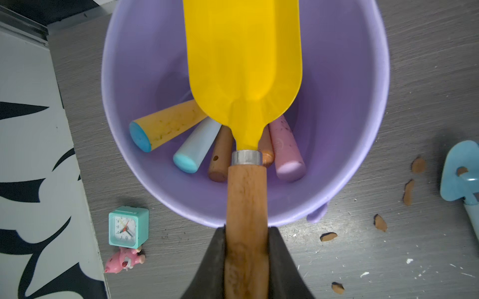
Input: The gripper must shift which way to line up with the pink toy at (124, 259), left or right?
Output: Left, I think.
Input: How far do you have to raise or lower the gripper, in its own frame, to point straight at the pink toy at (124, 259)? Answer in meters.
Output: The up/down move of the end effector in its own frame that lines it up with the pink toy at (124, 259) is 0.237 meters down.
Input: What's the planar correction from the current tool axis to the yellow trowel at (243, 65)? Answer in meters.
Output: Aligning the claw with the yellow trowel at (243, 65) in the gripper frame takes 0.001 meters to the left and 0.082 meters up.
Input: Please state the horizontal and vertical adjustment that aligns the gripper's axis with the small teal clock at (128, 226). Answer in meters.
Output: Shift 0.212 meters to the left and 0.176 meters down.
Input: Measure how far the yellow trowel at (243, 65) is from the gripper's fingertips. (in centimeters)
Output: Close to 9.5 centimeters.
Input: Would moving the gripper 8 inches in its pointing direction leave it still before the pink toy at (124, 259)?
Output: no
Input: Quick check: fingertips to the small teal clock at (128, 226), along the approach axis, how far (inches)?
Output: 5.8 inches from the fingertips.
